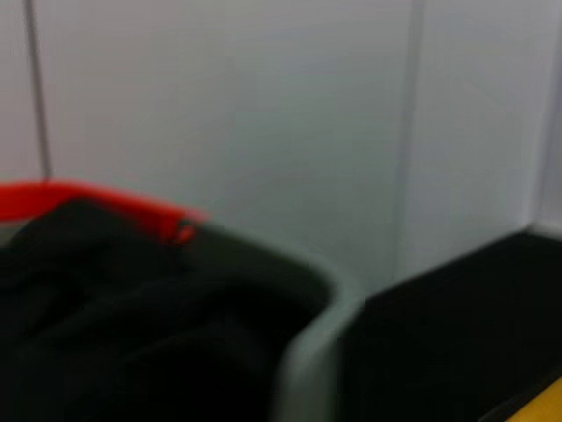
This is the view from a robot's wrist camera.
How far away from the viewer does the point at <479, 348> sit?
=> Looks like 52.4 cm.
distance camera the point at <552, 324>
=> That's 57.6 cm.
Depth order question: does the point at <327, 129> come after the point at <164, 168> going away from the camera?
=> yes
